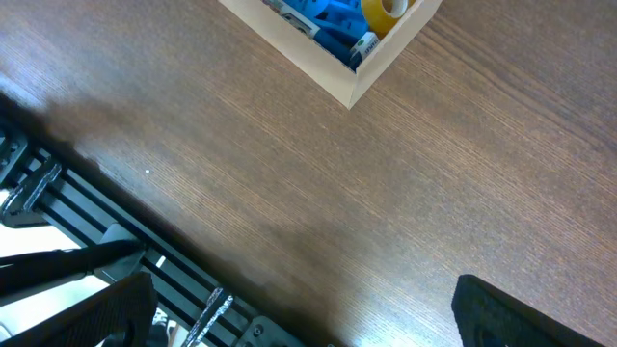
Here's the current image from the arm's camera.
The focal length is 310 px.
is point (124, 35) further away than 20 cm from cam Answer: Yes.
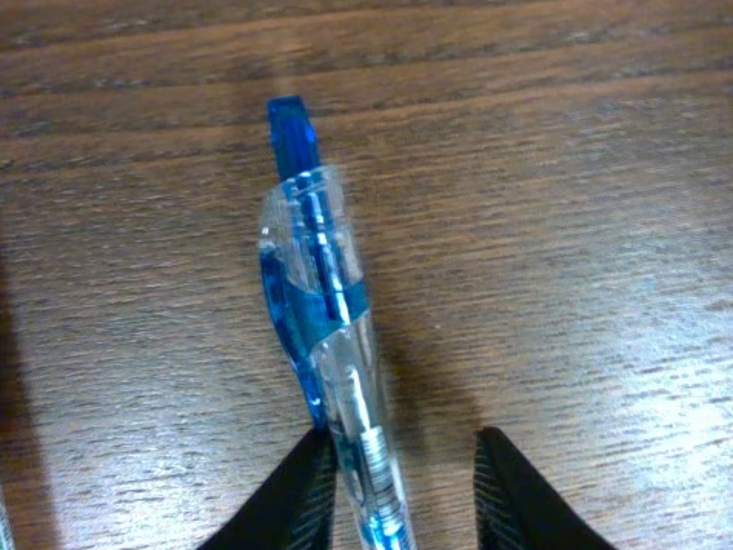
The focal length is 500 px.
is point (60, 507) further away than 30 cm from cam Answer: No.
